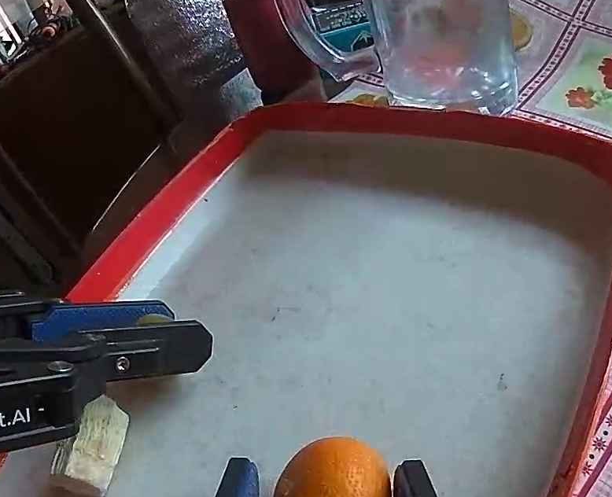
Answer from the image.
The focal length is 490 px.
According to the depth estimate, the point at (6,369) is 10.0 centimetres from the camera.
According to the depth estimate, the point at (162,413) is 17.7 centimetres from the camera.
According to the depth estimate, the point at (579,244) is 17.1 centimetres from the camera.
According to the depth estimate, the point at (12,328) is 16.8 centimetres from the camera.
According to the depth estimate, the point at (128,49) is 60.7 centimetres from the camera.
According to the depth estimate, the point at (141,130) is 107.2 centimetres from the camera.
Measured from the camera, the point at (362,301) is 18.5 centimetres away.
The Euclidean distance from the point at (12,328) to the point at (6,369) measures 8.2 centimetres.
